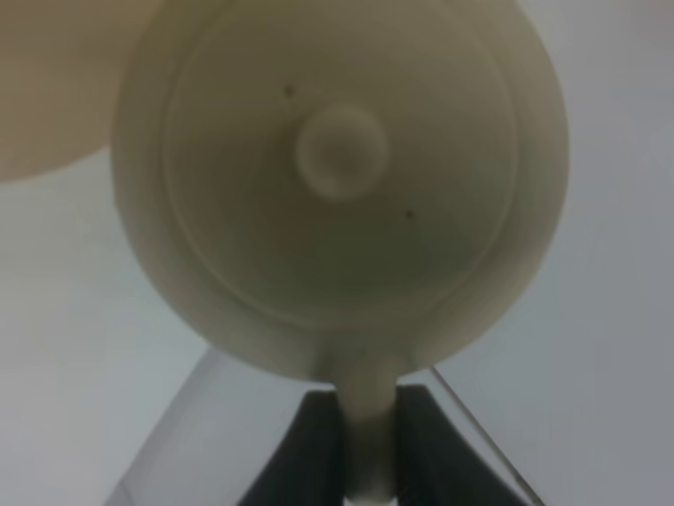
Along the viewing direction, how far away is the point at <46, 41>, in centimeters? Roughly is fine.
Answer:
Looks like 19 cm.
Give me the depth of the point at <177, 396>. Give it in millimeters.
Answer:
It's 502 mm away.
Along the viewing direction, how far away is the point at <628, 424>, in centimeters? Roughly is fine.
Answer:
Looks like 30 cm.
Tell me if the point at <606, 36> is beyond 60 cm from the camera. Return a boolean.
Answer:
false
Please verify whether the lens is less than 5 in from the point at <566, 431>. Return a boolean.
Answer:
false
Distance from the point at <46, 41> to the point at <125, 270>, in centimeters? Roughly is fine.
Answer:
The distance is about 16 cm.
